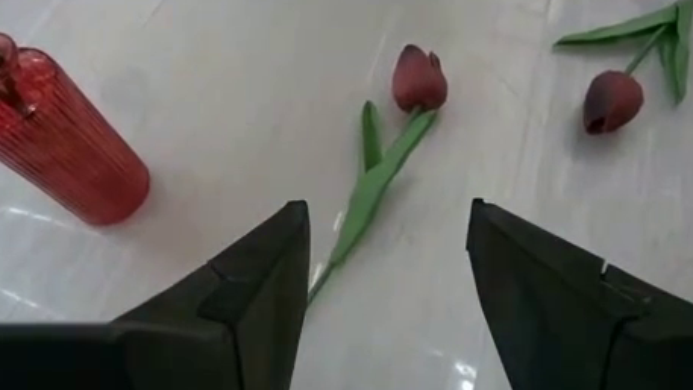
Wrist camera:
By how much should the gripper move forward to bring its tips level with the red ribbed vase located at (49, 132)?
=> 13.1 cm
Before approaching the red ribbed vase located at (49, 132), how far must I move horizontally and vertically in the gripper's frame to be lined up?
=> Left 15.8 cm / down 2.5 cm
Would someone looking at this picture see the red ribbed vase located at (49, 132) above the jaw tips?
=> Yes
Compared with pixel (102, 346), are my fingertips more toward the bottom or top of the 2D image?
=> Top
